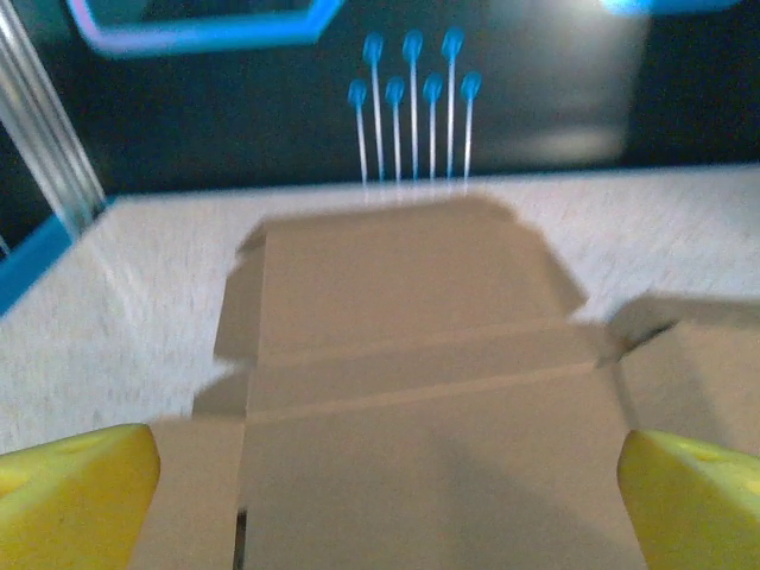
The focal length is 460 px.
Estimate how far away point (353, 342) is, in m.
0.28
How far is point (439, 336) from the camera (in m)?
0.28
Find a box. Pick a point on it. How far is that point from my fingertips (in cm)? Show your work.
Where the fingertips would meet: pixel (386, 454), depth: about 9.3 cm
Box: pixel (416, 415), depth: about 23.9 cm
Ahead = object depth - fingertip depth = 23.9 - 9.3 = 14.6 cm
Right of the fingertips: about 1.7 cm
Down from the fingertips: about 3.3 cm
Distance = sqrt(ahead^2 + right^2 + down^2) = sqrt(14.6^2 + 1.7^2 + 3.3^2) = 15.1 cm
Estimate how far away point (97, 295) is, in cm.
36.5
